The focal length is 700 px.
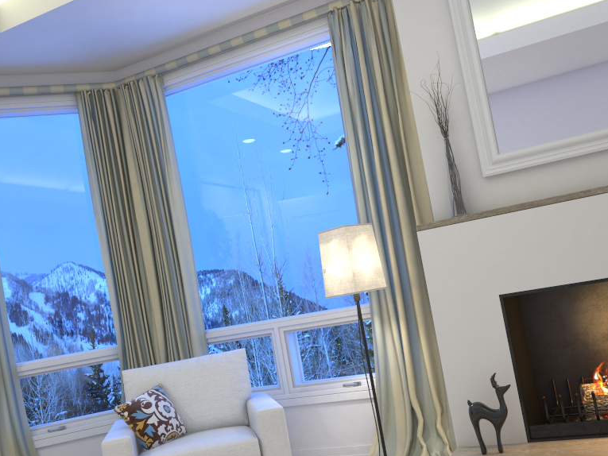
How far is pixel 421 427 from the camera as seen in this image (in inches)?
133

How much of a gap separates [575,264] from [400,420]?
1221 mm

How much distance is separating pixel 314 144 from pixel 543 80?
134cm

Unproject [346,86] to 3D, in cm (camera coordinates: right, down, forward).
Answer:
(22, -73, 366)

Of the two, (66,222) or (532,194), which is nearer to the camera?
(532,194)

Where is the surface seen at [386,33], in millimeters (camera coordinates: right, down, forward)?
(414, -973, 3567)

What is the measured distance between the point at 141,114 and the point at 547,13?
2373mm

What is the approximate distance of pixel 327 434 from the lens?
3744 millimetres

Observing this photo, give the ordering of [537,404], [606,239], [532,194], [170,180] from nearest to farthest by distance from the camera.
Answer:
1. [606,239]
2. [532,194]
3. [537,404]
4. [170,180]

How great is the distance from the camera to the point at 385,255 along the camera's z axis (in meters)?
3.58

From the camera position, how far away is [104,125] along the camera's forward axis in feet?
14.0

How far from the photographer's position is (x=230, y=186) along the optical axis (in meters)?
4.12

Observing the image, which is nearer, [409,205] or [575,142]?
[575,142]

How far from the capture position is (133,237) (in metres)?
4.26

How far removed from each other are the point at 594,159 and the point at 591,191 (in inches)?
6.6

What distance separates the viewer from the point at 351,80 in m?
3.66

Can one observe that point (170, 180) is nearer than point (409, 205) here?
No

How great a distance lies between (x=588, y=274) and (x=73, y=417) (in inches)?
113

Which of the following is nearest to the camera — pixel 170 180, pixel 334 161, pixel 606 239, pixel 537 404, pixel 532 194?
pixel 606 239

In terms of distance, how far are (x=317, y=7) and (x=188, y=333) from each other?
1.95 meters

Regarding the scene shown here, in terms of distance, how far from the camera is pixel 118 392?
4.10 metres

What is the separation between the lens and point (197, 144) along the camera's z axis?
422 centimetres

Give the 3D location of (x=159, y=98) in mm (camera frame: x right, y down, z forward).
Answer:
(-857, -769, 4176)
